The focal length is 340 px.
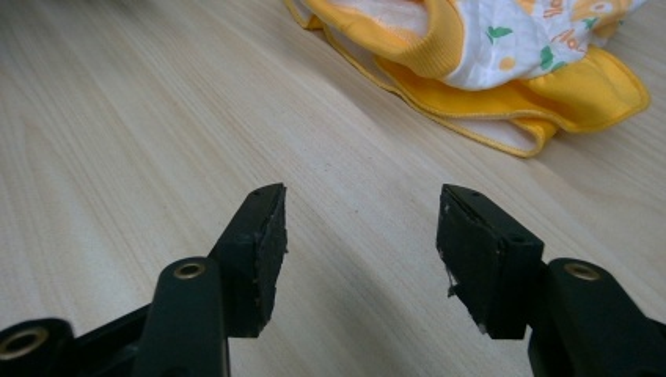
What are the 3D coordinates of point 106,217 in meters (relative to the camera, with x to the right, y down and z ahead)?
(-0.102, 0.013, 0.153)

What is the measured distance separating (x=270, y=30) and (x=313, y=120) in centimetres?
7.9

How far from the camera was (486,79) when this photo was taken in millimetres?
162

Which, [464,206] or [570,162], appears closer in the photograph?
[464,206]

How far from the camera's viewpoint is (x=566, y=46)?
165mm

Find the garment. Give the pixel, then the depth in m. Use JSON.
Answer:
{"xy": [503, 63], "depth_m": 0.162}

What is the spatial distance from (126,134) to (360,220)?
0.129m

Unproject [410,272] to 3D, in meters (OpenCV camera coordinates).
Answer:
(0.033, 0.035, 0.142)

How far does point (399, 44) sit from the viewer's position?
0.558ft

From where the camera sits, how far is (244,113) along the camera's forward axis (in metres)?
0.183

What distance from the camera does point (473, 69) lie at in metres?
0.163

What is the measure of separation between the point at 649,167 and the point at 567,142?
0.038 m

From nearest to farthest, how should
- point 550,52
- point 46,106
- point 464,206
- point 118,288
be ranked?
1. point 464,206
2. point 118,288
3. point 550,52
4. point 46,106

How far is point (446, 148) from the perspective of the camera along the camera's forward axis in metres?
0.173

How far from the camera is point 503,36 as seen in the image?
169 mm

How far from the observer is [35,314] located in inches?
5.21

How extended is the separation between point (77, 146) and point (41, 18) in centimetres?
12.0

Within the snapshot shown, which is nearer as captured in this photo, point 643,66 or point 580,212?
point 580,212
